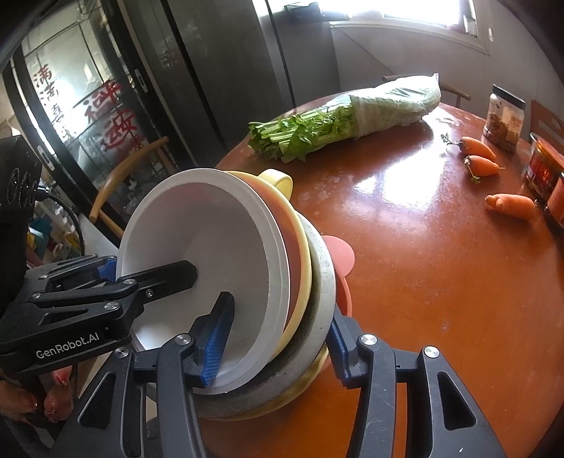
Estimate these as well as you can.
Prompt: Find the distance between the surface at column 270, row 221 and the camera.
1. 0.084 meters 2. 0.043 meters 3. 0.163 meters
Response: 1

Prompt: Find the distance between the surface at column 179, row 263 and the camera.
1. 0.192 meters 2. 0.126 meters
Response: 2

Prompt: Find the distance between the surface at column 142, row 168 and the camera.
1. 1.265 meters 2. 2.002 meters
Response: 1

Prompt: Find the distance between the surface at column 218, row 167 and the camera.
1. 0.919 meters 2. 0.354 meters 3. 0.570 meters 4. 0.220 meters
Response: 2

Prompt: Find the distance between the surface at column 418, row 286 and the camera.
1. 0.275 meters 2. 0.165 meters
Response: 2

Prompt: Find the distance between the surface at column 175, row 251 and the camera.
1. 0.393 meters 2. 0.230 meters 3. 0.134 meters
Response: 3

